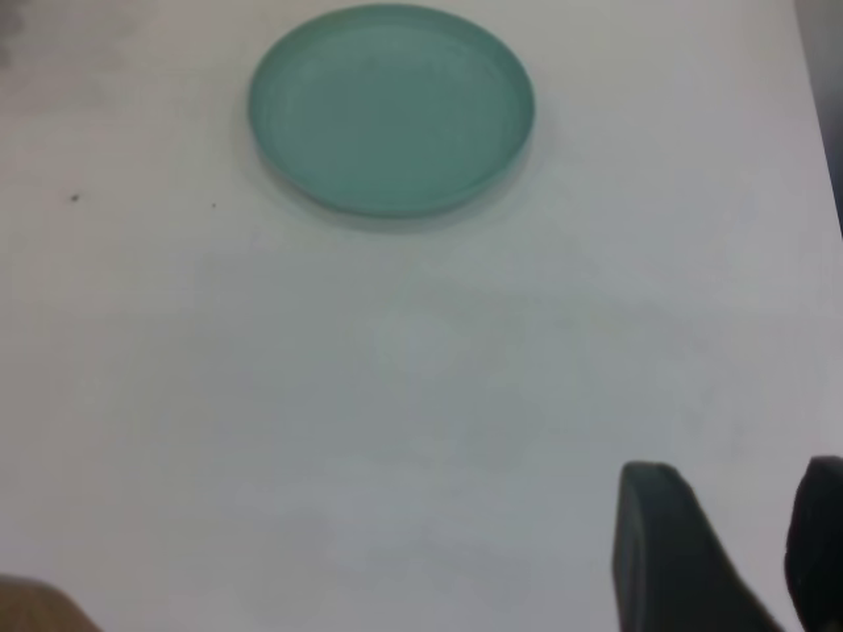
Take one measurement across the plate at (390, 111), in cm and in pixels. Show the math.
True size ≈ 20.2 cm
Edge pixels: (249, 111), (534, 111)
Size in the image = 534 − 249 = 285 px
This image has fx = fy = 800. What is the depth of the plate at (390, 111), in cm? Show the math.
Depth = focal length × true size ÷ size in the image = 800 × 20.2 ÷ 285 = 56.7 cm
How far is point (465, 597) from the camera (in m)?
0.421
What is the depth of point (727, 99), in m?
0.607
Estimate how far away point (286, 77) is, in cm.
59.3
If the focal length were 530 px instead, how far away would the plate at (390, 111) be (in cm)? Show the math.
Depth = focal length × true size ÷ size in the image = 530 × 20.2 ÷ 285 = 37.6 cm
